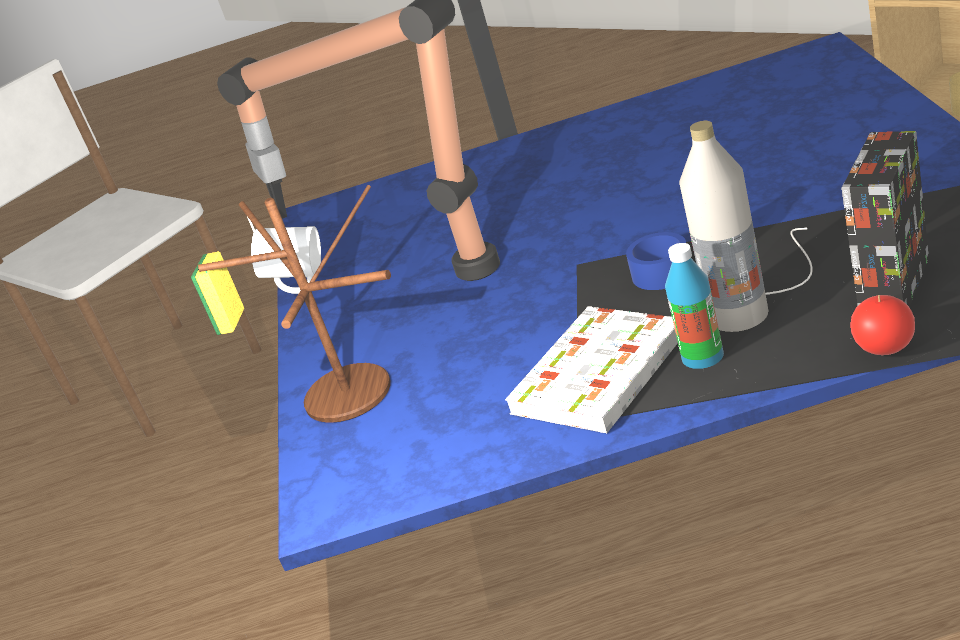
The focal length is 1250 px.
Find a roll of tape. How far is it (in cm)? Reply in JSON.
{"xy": [651, 259], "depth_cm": 203.4}
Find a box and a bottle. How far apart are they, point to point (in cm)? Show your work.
Box: at (886, 217), depth ≈ 165.4 cm
Bottle: at (723, 231), depth ≈ 173.0 cm
Difference in the image plane ≈ 20.1 cm
Depth difference = 173.0 − 165.4 = 7.6 cm
Straight-line distance = √(difference in the image plane² + depth difference²) = √(20.1² + 7.6²) = 21.5 cm
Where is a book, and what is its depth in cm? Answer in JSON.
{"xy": [595, 369], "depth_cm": 178.7}
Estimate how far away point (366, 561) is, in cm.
259.2
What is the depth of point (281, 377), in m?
2.063
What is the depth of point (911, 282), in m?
1.753
